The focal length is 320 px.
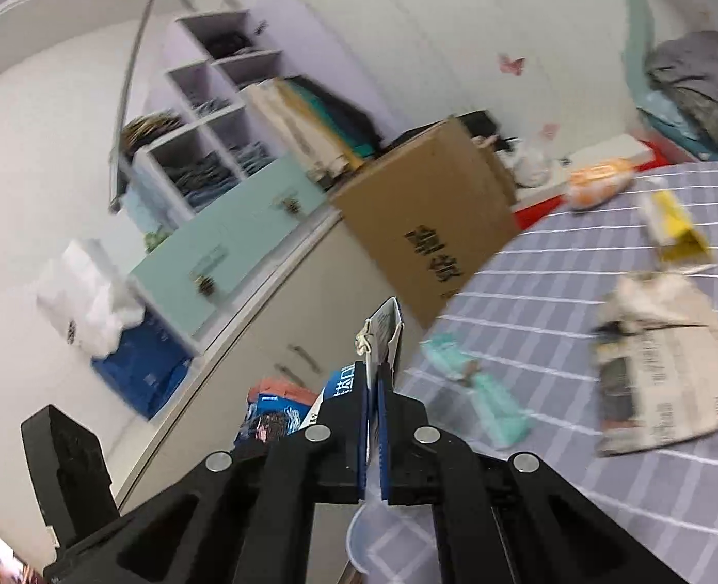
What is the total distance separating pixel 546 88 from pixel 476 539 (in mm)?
1585

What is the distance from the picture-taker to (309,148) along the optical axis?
1115mm

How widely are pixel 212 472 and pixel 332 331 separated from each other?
0.90m

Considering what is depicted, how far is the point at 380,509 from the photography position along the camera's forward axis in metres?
0.21

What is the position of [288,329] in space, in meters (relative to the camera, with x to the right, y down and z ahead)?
(-0.192, 0.101, 0.849)

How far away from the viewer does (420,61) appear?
1176 mm

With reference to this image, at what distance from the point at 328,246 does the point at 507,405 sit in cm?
87.4

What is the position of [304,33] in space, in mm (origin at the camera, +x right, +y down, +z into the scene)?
(-287, -1281, 1183)

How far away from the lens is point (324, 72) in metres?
1.30

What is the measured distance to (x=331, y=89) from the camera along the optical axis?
1.35 metres

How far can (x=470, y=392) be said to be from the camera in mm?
251

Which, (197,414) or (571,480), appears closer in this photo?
(571,480)

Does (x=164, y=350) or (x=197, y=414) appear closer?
(x=197, y=414)

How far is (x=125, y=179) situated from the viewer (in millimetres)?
796

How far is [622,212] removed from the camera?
26.6cm

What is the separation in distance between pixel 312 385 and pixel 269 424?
2.268 feet

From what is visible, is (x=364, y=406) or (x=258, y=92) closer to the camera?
(x=364, y=406)

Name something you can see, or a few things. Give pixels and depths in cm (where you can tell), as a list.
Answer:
- crumpled newspaper (665, 367)
- teal wrapper (479, 387): 24.9 cm
- yellow box (678, 227)
- grey pillow (717, 88)
- orange packet (598, 178): 28.1 cm
- purple checked sheet (629, 491)
